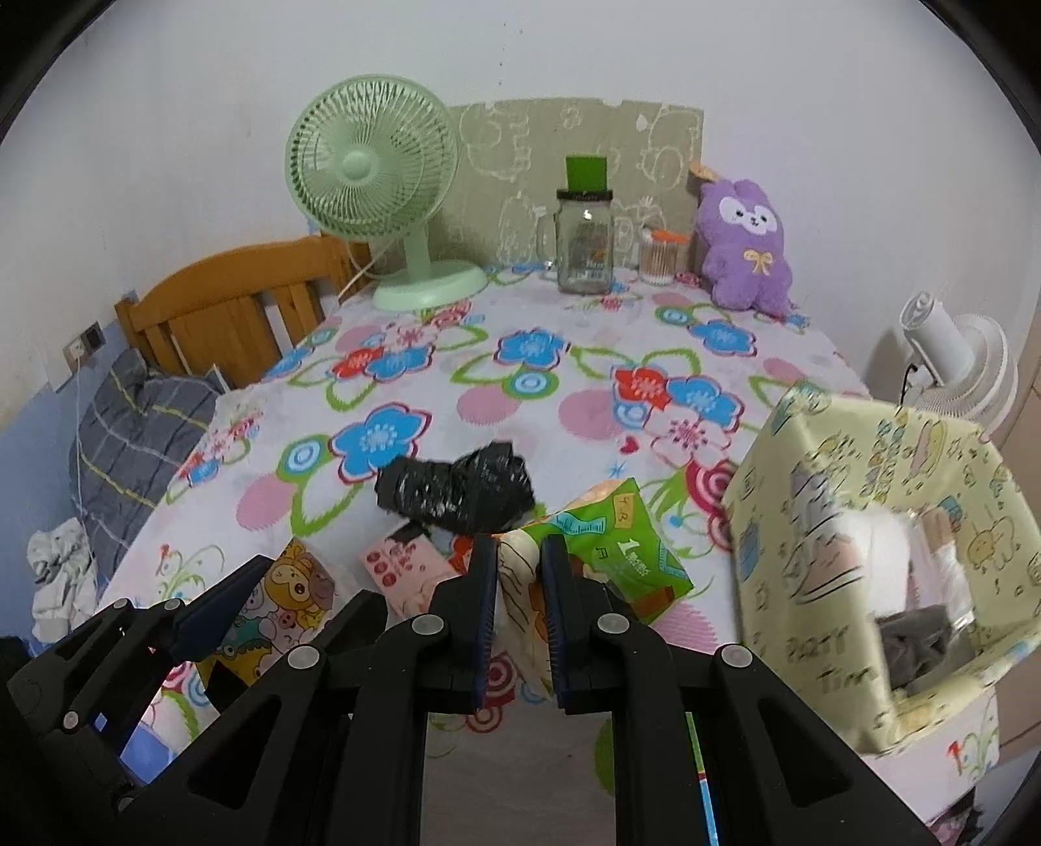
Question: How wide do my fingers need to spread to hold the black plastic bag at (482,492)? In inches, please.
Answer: 1.6 inches.

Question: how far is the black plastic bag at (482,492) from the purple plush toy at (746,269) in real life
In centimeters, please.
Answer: 46.0 centimeters.

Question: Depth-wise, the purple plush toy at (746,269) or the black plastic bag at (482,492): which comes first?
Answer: The black plastic bag.

